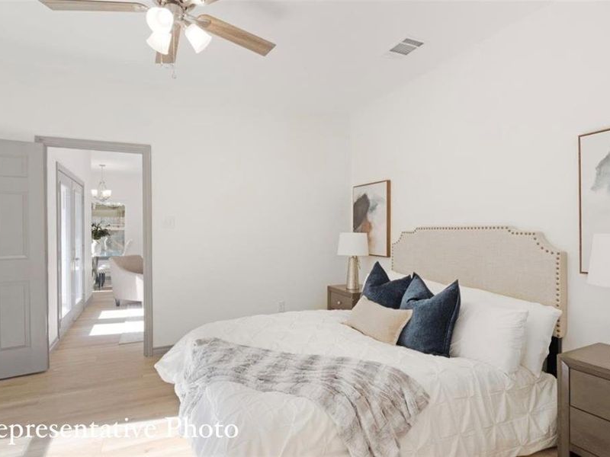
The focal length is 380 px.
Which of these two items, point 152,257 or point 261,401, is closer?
point 261,401

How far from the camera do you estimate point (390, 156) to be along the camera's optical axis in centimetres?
392

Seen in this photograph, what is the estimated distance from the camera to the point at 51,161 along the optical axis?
4106 mm

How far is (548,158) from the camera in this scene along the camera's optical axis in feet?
7.94

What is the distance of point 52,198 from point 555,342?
462 cm

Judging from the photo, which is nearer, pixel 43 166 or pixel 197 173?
pixel 43 166

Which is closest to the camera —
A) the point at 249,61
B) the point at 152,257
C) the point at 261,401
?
the point at 261,401

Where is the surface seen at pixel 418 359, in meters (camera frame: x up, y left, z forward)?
(-0.71, -0.62, 2.08)

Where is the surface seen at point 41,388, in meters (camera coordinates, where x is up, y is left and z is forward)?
(-1.26, 2.08, 3.00)

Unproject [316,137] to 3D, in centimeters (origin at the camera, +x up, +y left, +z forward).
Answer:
(109, -13, 457)

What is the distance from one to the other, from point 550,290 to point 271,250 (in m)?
2.74

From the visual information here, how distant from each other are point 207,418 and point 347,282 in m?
2.77

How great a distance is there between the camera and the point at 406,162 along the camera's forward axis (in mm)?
3684

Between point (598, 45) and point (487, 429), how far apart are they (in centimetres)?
218

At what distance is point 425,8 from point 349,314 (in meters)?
2.22

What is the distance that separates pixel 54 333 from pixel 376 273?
343cm

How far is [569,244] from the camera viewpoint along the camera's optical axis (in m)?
2.30

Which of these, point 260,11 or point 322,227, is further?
point 322,227

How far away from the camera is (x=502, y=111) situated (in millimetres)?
2719

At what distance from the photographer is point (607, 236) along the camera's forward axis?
1.76 metres

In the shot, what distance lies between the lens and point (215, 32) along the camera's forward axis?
2.02 meters

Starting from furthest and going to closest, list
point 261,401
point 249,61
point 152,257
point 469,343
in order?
point 152,257 → point 249,61 → point 469,343 → point 261,401

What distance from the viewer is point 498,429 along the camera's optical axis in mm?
1957
